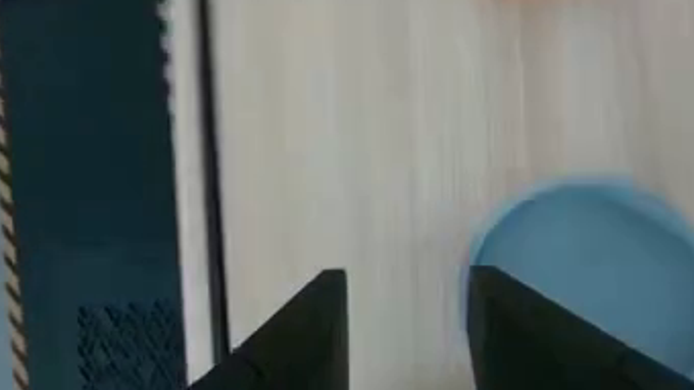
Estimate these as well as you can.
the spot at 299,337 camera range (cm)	7.8
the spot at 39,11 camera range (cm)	103.8
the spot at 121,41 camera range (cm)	96.8
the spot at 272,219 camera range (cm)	28.4
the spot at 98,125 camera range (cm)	96.7
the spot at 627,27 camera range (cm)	24.1
